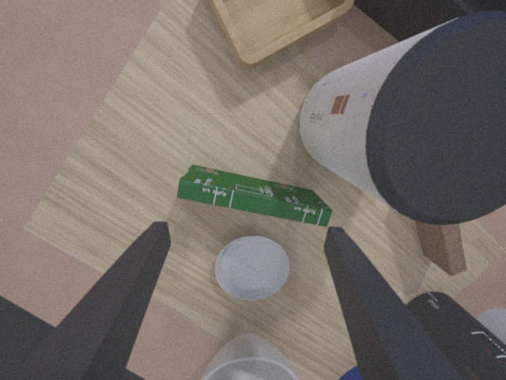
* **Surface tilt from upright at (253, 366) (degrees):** 40
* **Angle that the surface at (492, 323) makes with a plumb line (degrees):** 1
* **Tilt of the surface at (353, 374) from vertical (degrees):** 1
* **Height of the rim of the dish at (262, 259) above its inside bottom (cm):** 0.8
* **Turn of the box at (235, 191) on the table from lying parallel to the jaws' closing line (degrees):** 11
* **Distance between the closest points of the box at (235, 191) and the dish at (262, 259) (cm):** 3.2
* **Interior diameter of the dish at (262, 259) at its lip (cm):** 6.1
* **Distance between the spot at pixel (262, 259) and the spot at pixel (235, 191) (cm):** 9.0
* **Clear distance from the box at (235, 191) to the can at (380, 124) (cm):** 2.2
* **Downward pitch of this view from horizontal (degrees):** 72
